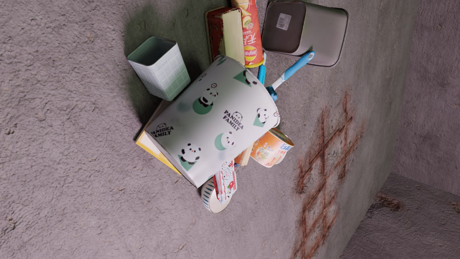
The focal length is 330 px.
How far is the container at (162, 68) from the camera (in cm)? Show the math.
Opposite edges: (145, 40), (180, 92)
Actual size ≈ 14.1 cm
Size in the image = √((180 − 145)² + (92 − 40)²) = 63 px
Distance from the camera = focal length × actual size ÷ size in the image = 330 × 14.1 ÷ 63 = 73.9 cm
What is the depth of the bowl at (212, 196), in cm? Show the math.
Opposite edges: (201, 187), (226, 207)
Actual size ≈ 10.2 cm
Size in the image = √((226 − 201)² + (207 − 187)²) = 32 px
Distance from the camera = focal length × actual size ÷ size in the image = 330 × 10.2 ÷ 32 = 105.2 cm
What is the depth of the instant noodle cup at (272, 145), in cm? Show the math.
Opposite edges: (283, 133), (258, 163)
Actual size ≈ 13.3 cm
Size in the image = √((283 − 258)² + (163 − 133)²) = 39 px
Distance from the camera = focal length × actual size ÷ size in the image = 330 × 13.3 ÷ 39 = 112.5 cm
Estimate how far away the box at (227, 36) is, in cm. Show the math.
Opposite edges: (237, 8), (242, 64)
Actual size ≈ 15.3 cm
Size in the image = √((242 − 237)² + (64 − 8)²) = 56 px
Distance from the camera = focal length × actual size ÷ size in the image = 330 × 15.3 ÷ 56 = 90.2 cm
